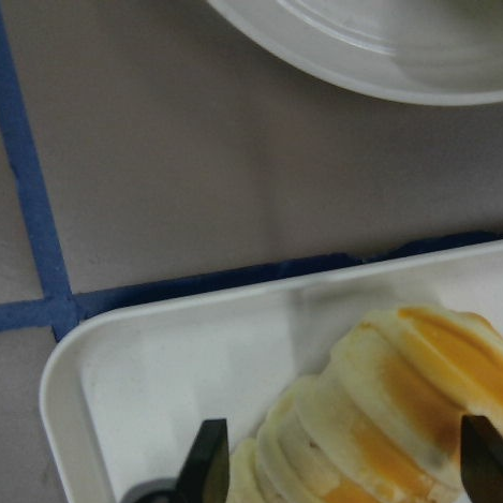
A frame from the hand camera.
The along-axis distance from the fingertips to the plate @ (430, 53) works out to 0.013m.
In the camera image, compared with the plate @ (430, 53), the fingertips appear lower.
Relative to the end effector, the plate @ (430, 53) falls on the right.
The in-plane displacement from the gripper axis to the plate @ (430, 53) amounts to 0.028m right and 0.123m up.
